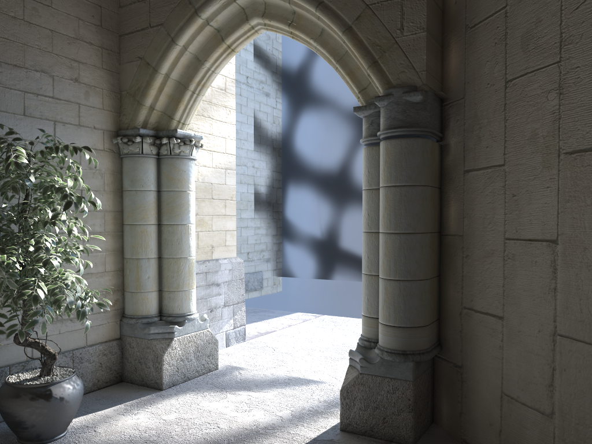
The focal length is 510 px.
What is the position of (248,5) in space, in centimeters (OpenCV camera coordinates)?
(-29, -147, 313)

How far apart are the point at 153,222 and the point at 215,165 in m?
1.09

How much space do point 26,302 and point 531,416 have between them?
2.28 metres

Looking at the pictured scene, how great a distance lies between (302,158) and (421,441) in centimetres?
305

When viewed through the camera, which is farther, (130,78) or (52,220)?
(130,78)

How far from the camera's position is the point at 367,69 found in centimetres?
261

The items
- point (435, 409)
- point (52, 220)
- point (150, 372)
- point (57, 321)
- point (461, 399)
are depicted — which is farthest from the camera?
point (150, 372)

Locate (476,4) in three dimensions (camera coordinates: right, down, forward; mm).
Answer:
(849, -1135, 2407)

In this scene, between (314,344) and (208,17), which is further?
(314,344)

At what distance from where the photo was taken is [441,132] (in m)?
2.70

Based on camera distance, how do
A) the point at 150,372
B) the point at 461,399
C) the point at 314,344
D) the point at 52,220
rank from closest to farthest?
the point at 52,220
the point at 461,399
the point at 150,372
the point at 314,344

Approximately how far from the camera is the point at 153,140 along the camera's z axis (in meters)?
3.50

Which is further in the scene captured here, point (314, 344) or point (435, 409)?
point (314, 344)

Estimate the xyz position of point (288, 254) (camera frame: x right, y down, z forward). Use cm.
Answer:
(-8, 8, 507)

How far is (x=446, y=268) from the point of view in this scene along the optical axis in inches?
106

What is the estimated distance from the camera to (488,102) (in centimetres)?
233

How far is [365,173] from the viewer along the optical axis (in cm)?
280

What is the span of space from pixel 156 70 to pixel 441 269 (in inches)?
86.1

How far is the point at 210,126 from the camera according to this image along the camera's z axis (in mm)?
4340

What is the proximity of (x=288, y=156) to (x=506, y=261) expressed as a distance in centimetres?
312

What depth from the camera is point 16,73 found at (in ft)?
9.48

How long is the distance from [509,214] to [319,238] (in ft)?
9.09

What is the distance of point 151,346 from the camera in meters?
3.41
